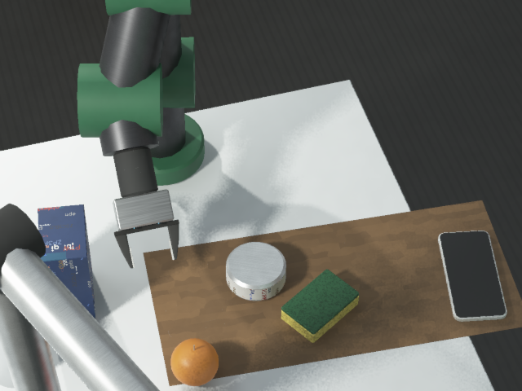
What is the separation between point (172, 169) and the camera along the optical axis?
219.8 centimetres

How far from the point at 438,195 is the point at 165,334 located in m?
1.124

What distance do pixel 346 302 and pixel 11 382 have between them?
18.49 inches

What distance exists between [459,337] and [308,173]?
36.3cm

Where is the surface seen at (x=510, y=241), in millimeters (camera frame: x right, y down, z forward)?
(500, 92, 2960)

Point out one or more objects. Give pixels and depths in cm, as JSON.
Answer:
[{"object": "phone", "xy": [471, 276], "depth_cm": 210.7}, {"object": "box", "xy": [68, 250], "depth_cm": 195.0}]

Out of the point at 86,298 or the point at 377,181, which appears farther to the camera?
the point at 377,181

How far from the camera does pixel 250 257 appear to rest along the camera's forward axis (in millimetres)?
2092

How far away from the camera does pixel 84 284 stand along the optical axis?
198.8cm

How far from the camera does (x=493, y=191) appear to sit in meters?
3.046

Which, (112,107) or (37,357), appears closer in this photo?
(37,357)

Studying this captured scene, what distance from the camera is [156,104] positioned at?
77.63 inches

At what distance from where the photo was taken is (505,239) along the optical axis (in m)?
2.964

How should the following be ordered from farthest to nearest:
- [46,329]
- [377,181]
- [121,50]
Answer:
1. [377,181]
2. [121,50]
3. [46,329]

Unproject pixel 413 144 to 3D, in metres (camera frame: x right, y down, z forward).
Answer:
(0.323, -0.108, 3.127)

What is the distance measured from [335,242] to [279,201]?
112mm

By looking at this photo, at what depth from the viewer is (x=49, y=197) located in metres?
2.205

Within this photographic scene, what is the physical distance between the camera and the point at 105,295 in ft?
6.856
